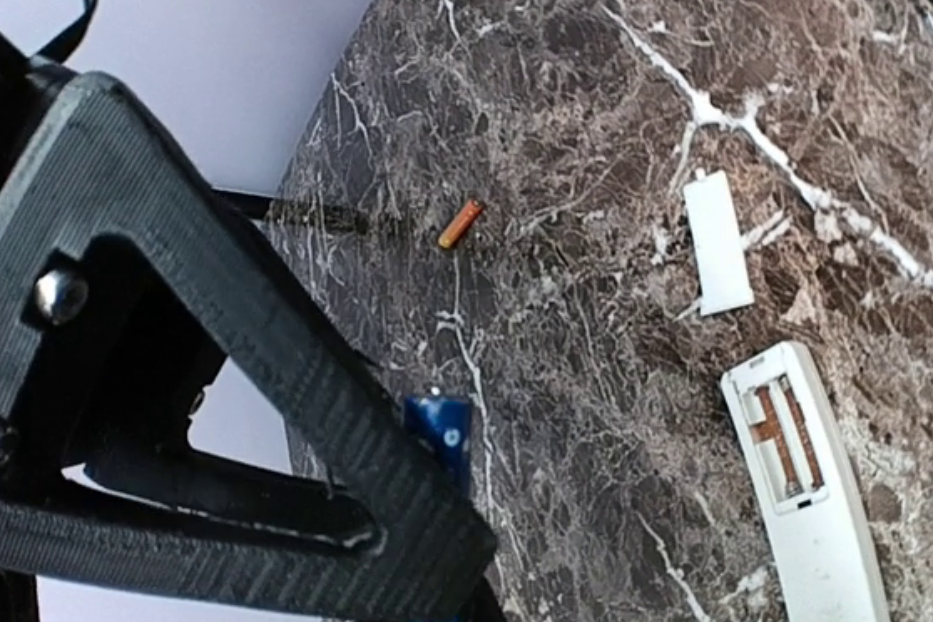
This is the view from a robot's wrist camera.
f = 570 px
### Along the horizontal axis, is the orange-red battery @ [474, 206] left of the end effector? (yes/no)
No.

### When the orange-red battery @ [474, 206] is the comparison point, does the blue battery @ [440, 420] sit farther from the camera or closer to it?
Closer.

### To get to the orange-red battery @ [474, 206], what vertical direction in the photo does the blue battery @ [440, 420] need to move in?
Up.

